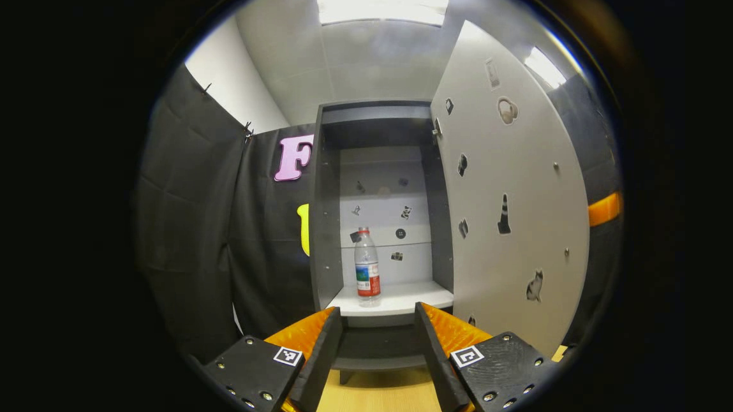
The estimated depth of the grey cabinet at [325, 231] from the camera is 0.60 m.
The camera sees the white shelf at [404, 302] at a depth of 0.52 m.
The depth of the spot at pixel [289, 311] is 0.91 m.
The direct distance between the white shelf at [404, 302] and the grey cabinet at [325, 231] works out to 0.34 m.
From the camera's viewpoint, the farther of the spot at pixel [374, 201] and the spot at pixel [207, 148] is the spot at pixel [207, 148].
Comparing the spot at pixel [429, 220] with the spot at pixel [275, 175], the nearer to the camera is the spot at pixel [429, 220].
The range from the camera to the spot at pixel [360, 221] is 0.78 m.
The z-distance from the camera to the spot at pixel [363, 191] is 0.80 m.
